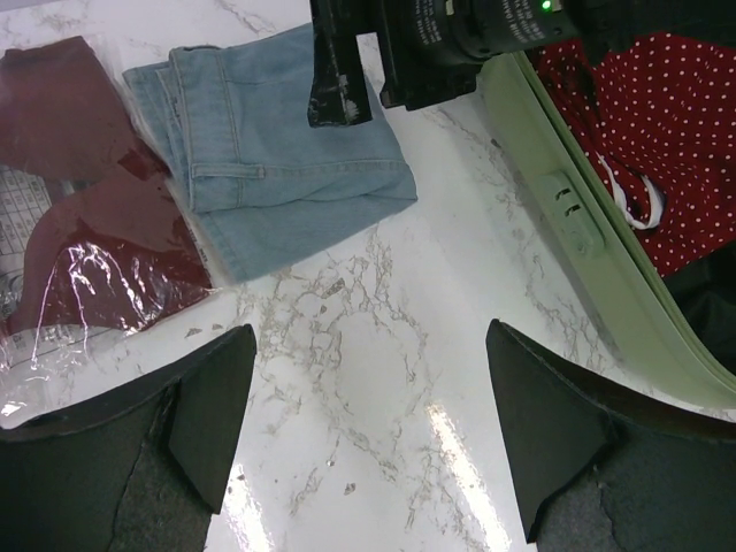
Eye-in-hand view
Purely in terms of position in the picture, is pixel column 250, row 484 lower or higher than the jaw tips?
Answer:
lower
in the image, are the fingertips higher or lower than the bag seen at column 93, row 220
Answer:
lower
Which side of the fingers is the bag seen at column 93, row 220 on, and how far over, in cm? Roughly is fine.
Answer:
23 centimetres to the left
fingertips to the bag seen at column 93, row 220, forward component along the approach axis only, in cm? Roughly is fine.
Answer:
20 centimetres
